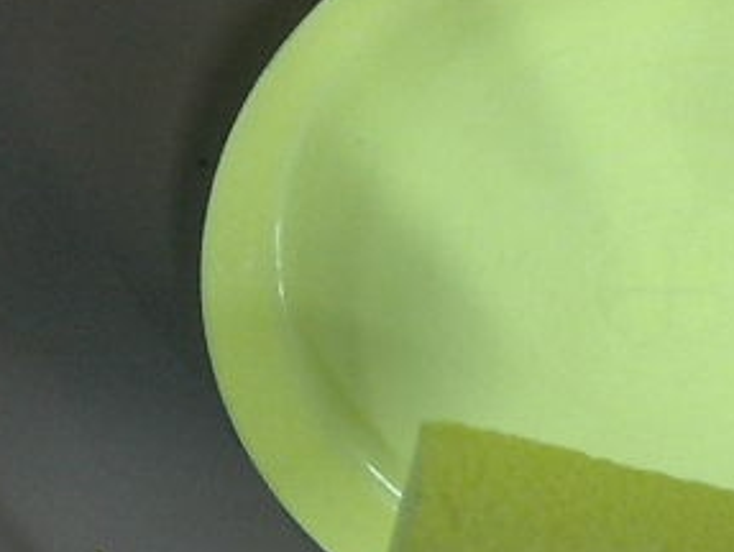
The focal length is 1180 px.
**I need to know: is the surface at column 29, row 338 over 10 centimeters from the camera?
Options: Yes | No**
Yes

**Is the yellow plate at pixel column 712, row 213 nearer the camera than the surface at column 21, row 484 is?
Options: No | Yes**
Yes

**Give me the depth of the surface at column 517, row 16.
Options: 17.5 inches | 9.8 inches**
9.8 inches

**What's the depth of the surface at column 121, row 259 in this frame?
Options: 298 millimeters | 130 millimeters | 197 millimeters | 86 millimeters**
298 millimeters

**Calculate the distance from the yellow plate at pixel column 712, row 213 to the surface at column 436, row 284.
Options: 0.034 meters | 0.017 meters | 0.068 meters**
0.068 meters

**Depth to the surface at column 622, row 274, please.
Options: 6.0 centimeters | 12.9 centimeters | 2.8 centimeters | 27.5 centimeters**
27.5 centimeters

